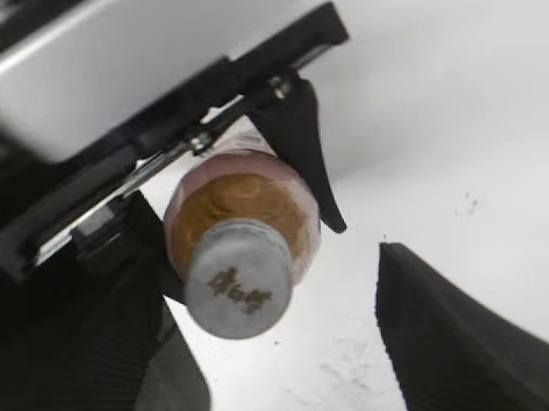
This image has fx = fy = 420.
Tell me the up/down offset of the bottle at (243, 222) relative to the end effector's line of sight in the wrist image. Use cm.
up by 1.5 cm
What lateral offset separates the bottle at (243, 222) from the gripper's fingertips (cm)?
left by 0.8 cm
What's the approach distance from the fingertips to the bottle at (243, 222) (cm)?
0.7 cm
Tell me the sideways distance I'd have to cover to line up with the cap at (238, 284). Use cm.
left by 0.9 cm
